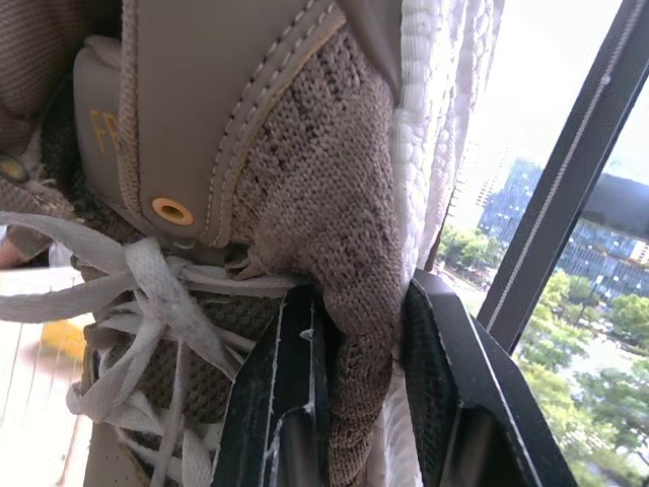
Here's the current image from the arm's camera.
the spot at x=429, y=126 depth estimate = 8 centimeters
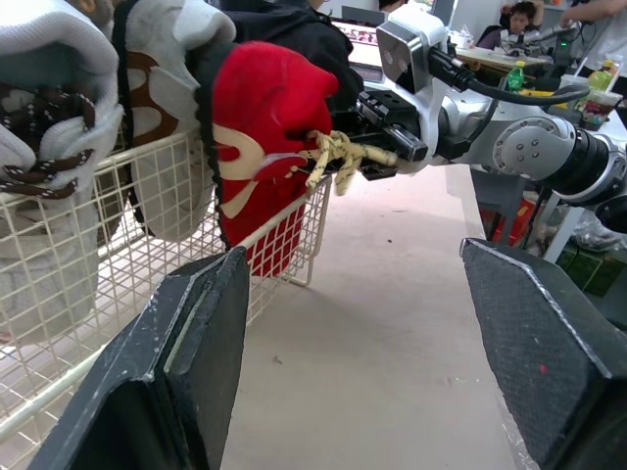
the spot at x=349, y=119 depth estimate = 28 centimeters
